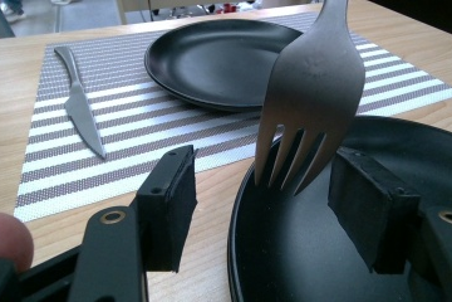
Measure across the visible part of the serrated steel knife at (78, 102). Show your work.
Physical size ≈ 2.1 cm
Opposite edges: (66, 107), (87, 100)
Size in pixels = √((87 − 66)² + (107 − 100)²) = 22 px
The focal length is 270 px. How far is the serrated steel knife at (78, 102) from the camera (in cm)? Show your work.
Depth = focal length × physical size ÷ size in pixels = 270 × 2.1 ÷ 22 = 25.8 cm
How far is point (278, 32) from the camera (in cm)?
36.9
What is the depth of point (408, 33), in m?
0.448
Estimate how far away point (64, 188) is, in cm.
19.9
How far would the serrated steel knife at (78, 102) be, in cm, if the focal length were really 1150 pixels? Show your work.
Depth = focal length × physical size ÷ size in pixels = 1150 × 2.1 ÷ 22 = 109.8 cm
